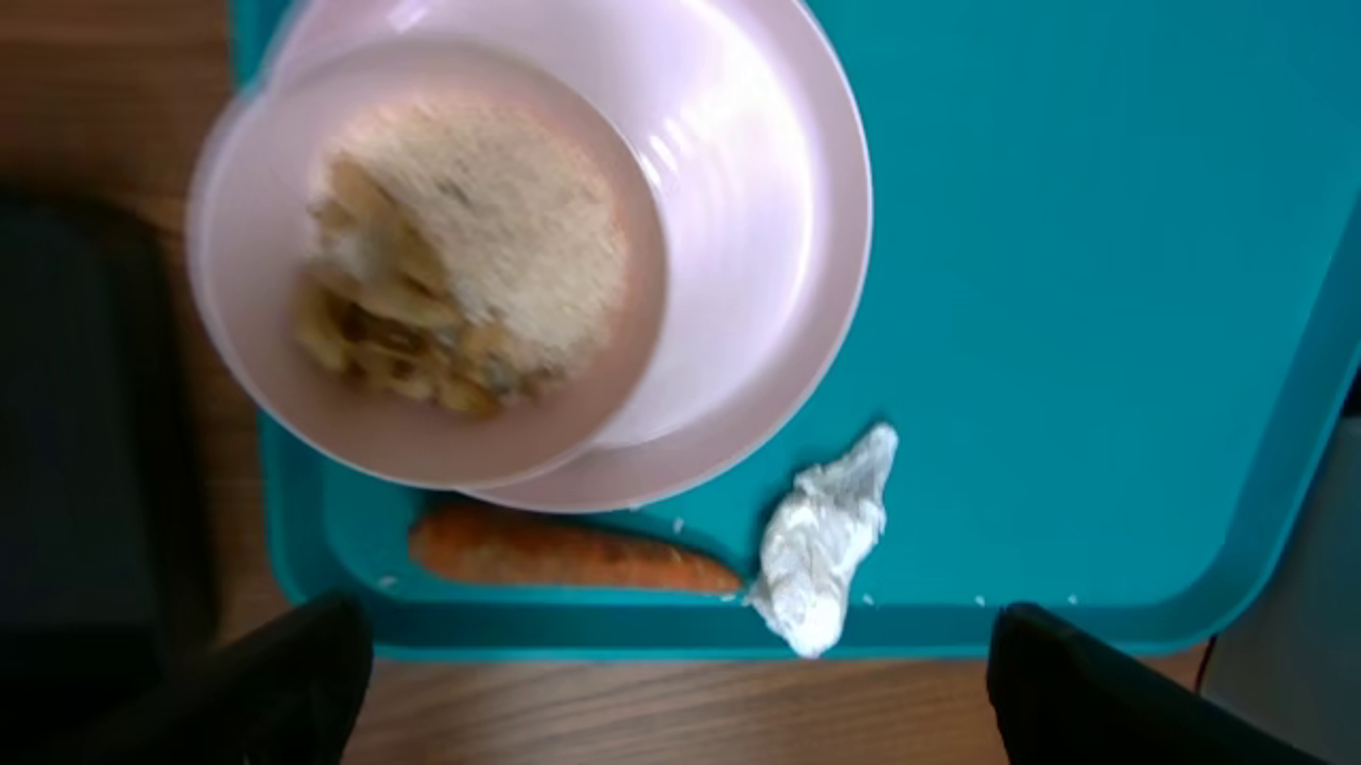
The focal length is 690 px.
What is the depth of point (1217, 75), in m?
0.248
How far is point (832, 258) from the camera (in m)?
0.235
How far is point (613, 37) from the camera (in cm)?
21.0
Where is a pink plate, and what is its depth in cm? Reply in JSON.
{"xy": [711, 77], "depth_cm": 21.8}
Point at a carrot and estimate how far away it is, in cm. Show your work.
Position in the image: (483, 545)
Endpoints: (410, 531), (728, 592)
Size in pixels = √((728 - 410)² + (592 - 531)²) = 324 px
True size ≈ 11.9 cm
Depth = focal length · true size / size in pixels = 690 · 11.9 / 324 = 25.3 cm
